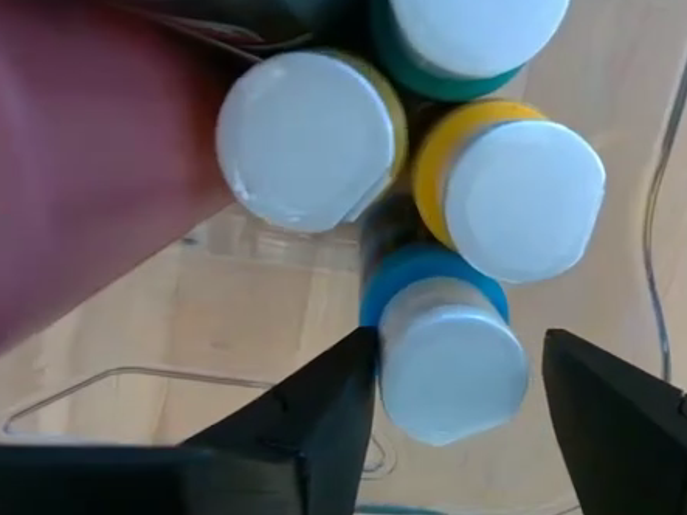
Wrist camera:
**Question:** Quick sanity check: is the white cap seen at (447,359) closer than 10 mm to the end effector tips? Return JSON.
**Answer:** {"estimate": false}

